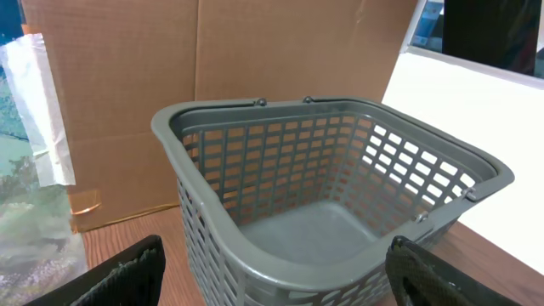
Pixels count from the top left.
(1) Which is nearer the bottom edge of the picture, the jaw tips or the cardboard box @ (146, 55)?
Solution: The jaw tips are closer to the bottom edge than the cardboard box @ (146, 55).
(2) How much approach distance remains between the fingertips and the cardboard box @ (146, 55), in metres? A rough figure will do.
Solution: 0.36 metres ahead.
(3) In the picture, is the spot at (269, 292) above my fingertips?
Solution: No.
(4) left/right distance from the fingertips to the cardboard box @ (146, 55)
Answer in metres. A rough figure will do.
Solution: Something like 0.19 metres left.
